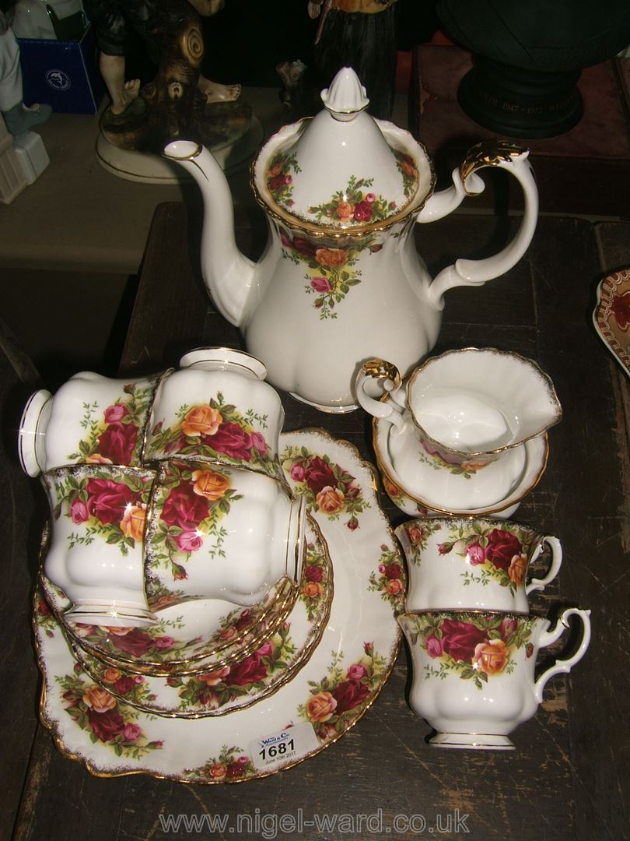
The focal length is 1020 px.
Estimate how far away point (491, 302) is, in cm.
90.9
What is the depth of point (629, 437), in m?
0.832
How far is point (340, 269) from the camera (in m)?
0.698
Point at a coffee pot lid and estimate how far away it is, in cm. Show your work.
Location: (343, 165)
Edge pixels: (253, 168), (428, 160)
Apparent size = sqrt((428 - 253)**2 + (168 - 160)**2) = 175 px
Real size ~ 11.5 cm
Depth = focal length * real size / apparent size = 1020 * 11.5 / 175 = 67.0 cm
